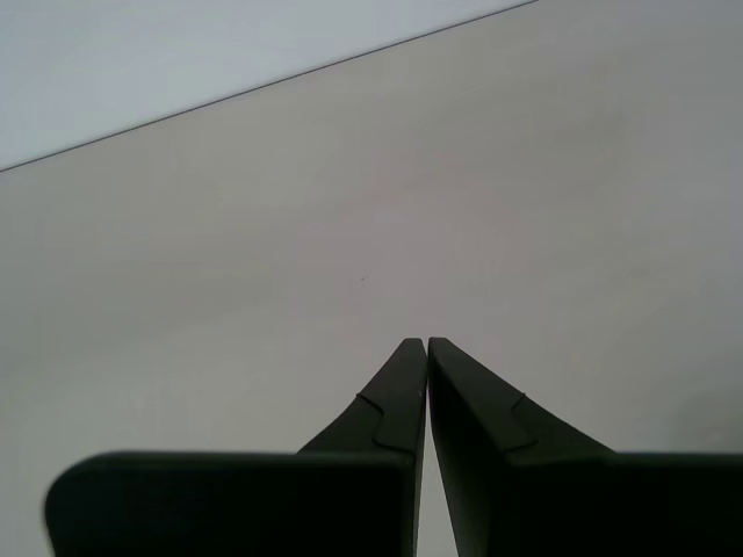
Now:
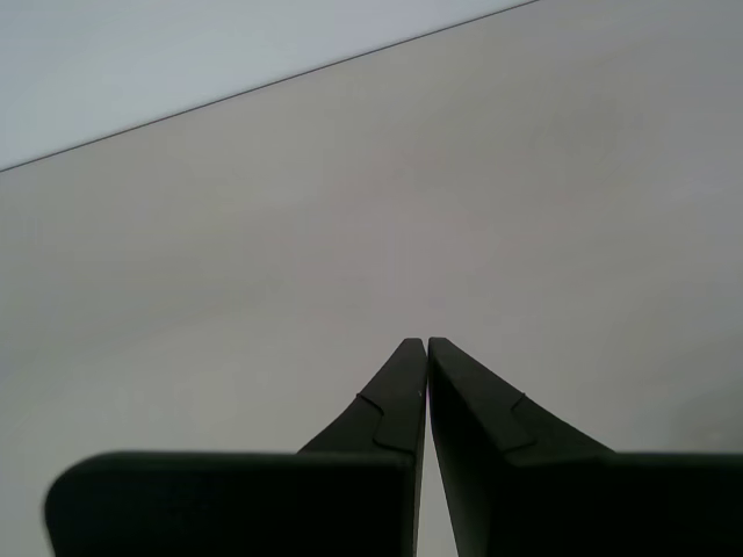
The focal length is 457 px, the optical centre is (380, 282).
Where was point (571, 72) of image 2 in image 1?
[572, 73]
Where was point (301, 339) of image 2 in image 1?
[302, 340]
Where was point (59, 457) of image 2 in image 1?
[60, 458]
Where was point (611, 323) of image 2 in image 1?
[611, 324]
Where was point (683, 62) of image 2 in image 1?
[683, 63]
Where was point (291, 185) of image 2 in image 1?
[292, 185]
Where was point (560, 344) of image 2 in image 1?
[560, 345]
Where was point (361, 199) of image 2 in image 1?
[362, 199]
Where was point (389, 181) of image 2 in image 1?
[390, 182]
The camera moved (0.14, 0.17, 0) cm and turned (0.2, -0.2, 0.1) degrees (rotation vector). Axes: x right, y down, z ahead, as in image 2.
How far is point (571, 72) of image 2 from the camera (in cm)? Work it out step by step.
Match in image 1: (572, 73)
Lens distortion: small
Corrected for the turn = (572, 73) rotated by (-0.2, 0.2, -0.1) degrees = (573, 74)
Shift in x = 573 − 571 = 2 px, too small to triangulate
Depth ≈ 33.4 cm
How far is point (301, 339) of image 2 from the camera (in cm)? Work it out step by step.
Match in image 1: (302, 340)
Lens distortion: small
Corrected for the turn = (302, 340) rotated by (-0.2, 0.2, -0.1) degrees = (304, 342)
Shift in x = 304 − 301 = 3 px, too small to triangulate
Depth ≈ 29.0 cm
